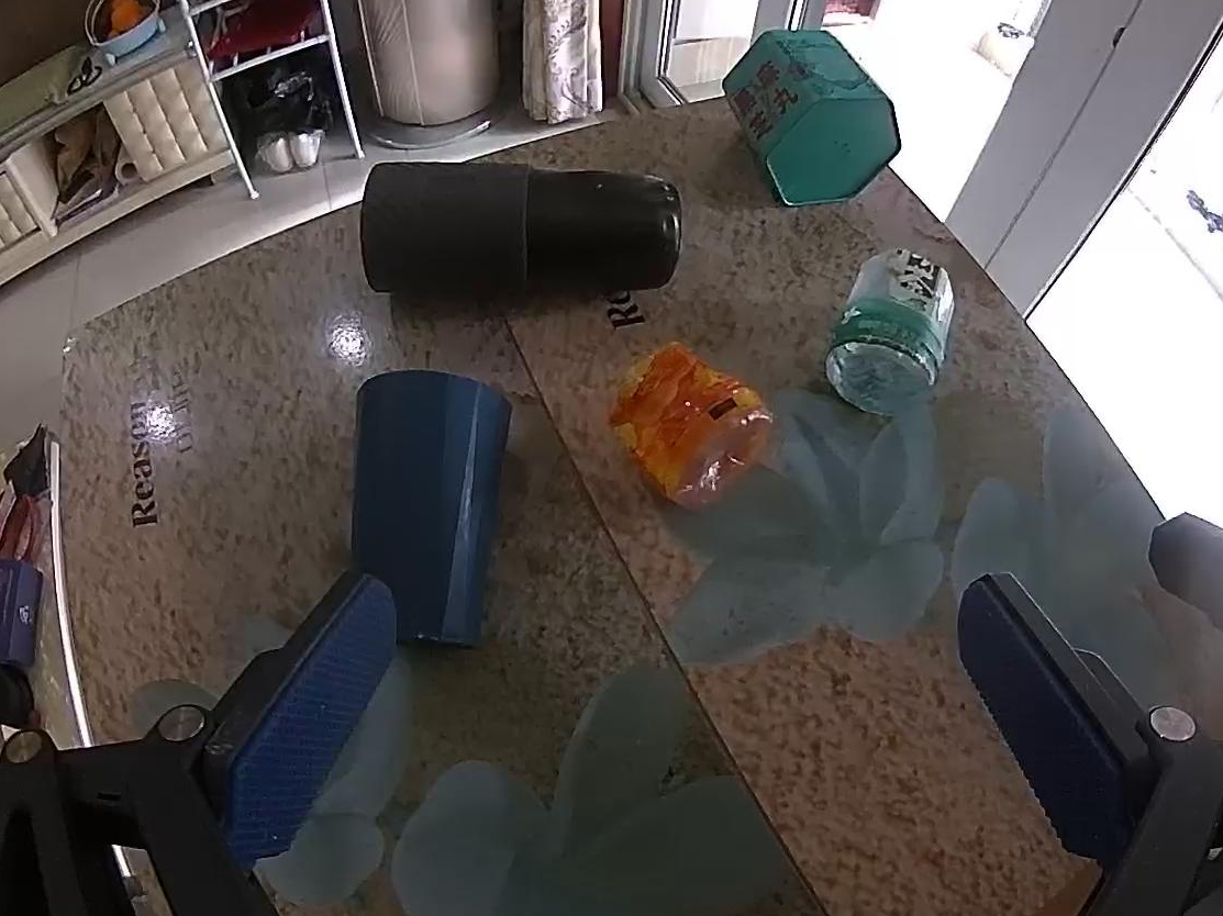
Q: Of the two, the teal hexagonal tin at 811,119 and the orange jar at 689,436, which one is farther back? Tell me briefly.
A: The teal hexagonal tin, I'd say.
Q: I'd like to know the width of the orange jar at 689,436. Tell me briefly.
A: 6.3 cm wide.
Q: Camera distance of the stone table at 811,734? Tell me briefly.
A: 28.8 cm from the camera.
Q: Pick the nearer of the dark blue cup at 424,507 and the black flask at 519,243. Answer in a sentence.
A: I'd say the dark blue cup.
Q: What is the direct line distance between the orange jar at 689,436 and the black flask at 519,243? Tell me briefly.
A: ~14.2 cm
